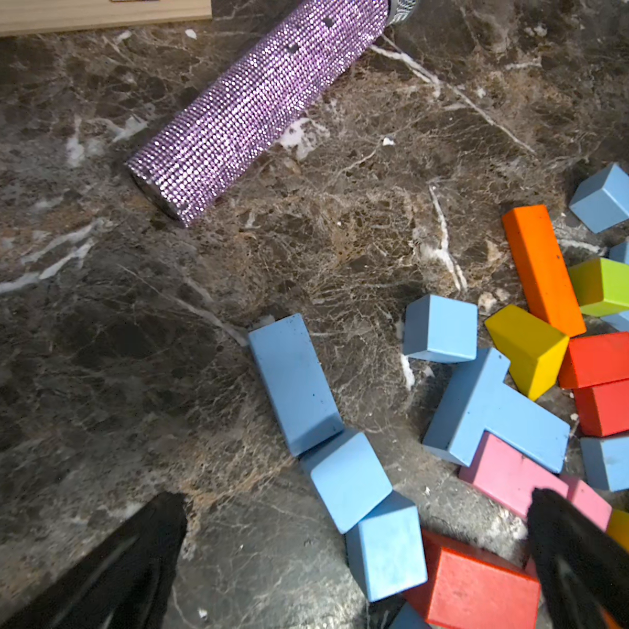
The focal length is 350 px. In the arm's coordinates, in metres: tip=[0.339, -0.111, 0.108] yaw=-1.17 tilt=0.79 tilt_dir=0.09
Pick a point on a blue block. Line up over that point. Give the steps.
Blue block: at (385, 553)
Going straight down, the gripper lands at: (306, 469)
Offset right in the image: about 0.035 m
Offset up in the image: about -0.033 m
Image right, in the arm's axes = (cos(yaw), sin(yaw)) = (cos(-1.17), sin(-1.17)) = (0.390, -0.921)
Image up, in the arm's axes = (-sin(yaw), cos(yaw)) = (0.921, 0.390)
Move = offset right * image right + offset up * image up = 0.035 * (0.390, -0.921) + (-0.033) * (0.921, 0.390) = (-0.017, -0.045) m
Goal = tip + move = (0.339, -0.111) + (-0.017, -0.045) = (0.322, -0.156) m
Length of the move = sqrt((-0.017)^2 + (-0.045)^2) = 0.048 m
Lined up before moving (within 0.02 m)? 0.048 >= 0.02, so no
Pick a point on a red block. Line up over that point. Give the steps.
Red block: at (622, 404)
Going straight down, the gripper lands at: (306, 469)
Offset right in the image: about 0.211 m
Offset up in the image: about 0.026 m
Image right, in the arm's axes = (cos(yaw), sin(yaw)) = (cos(-1.17), sin(-1.17)) = (0.390, -0.921)
Image up, in the arm's axes = (-sin(yaw), cos(yaw)) = (0.921, 0.390)
Move = offset right * image right + offset up * image up = 0.211 * (0.390, -0.921) + 0.026 * (0.921, 0.390) = (0.106, -0.184) m
Goal = tip + move = (0.339, -0.111) + (0.106, -0.184) = (0.445, -0.295) m
Length of the move = sqrt(0.106^2 + (-0.184)^2) = 0.212 m
Lined up before moving (within 0.02 m)? 0.212 >= 0.02, so no
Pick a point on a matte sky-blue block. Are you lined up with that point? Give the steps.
Matte sky-blue block: at (308, 415)
Going straight down, the gripper lands at: (306, 469)
Offset right in the image: about 0.003 m
Offset up in the image: about 0.022 m
Image right, in the arm's axes = (cos(yaw), sin(yaw)) = (cos(-1.17), sin(-1.17)) = (0.390, -0.921)
Image up, in the arm's axes = (-sin(yaw), cos(yaw)) = (0.921, 0.390)
Move = offset right * image right + offset up * image up = 0.003 * (0.390, -0.921) + 0.022 * (0.921, 0.390) = (0.021, 0.006) m
Goal = tip + move = (0.339, -0.111) + (0.021, 0.006) = (0.360, -0.105) m
Length of the move = sqrt(0.021^2 + 0.006^2) = 0.022 m
Lined up (within 0.02 m)? 0.022 >= 0.02, so no
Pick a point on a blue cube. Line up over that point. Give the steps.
Blue cube: at (605, 199)
Going straight down, the gripper lands at: (306, 469)
Offset right in the image: about 0.214 m
Offset up in the image: about 0.160 m
Image right, in the arm's axes = (cos(yaw), sin(yaw)) = (cos(-1.17), sin(-1.17)) = (0.390, -0.921)
Image up, in the arm's axes = (-sin(yaw), cos(yaw)) = (0.921, 0.390)
Move = offset right * image right + offset up * image up = 0.214 * (0.390, -0.921) + 0.160 * (0.921, 0.390) = (0.231, -0.135) m
Goal = tip + move = (0.339, -0.111) + (0.231, -0.135) = (0.570, -0.246) m
Length of the move = sqrt(0.231^2 + (-0.135)^2) = 0.268 m
Lined up before moving (within 0.02 m)? 0.268 >= 0.02, so no
